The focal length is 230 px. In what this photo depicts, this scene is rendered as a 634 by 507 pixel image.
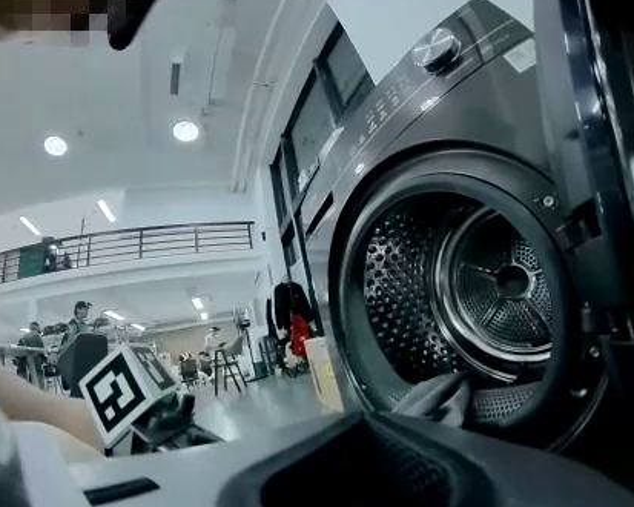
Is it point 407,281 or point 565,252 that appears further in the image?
point 407,281

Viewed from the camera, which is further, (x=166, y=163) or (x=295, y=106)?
(x=166, y=163)

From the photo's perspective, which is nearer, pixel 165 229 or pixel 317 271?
pixel 317 271

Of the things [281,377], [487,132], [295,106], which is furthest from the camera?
[295,106]

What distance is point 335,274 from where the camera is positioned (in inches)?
19.18

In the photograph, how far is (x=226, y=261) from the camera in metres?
5.500

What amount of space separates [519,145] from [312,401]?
204.6cm

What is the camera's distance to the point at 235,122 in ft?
16.058

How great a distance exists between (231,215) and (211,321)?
2.754m

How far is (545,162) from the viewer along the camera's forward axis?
0.468 ft

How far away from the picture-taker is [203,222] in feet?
18.770

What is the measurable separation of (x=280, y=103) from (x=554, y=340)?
199.14 inches

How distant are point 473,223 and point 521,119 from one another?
0.558m

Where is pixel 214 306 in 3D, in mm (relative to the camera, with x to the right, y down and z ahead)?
(-2728, 1300, 5859)

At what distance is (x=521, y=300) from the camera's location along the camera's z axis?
19.05 inches

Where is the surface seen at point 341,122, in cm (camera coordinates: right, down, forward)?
(26.7, -171.8, 289.9)

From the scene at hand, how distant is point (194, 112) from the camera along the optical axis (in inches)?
176.40

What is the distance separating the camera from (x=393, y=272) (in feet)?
2.020

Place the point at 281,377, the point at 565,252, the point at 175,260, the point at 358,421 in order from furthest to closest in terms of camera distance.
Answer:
the point at 175,260
the point at 281,377
the point at 565,252
the point at 358,421

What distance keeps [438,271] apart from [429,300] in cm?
10.6

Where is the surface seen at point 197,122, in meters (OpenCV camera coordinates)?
(-2.603, -2.850, 4.667)

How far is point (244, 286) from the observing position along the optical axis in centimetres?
598.3

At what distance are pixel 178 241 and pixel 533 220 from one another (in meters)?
6.158
